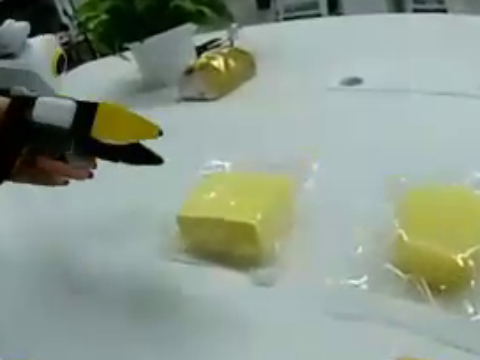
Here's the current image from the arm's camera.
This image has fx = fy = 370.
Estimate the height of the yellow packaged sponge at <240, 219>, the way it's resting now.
1.6 inches.
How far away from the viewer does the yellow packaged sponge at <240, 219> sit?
11.5 inches.
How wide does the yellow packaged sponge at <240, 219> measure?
3.8 inches.
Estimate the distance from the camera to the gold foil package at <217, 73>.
25.6 inches.
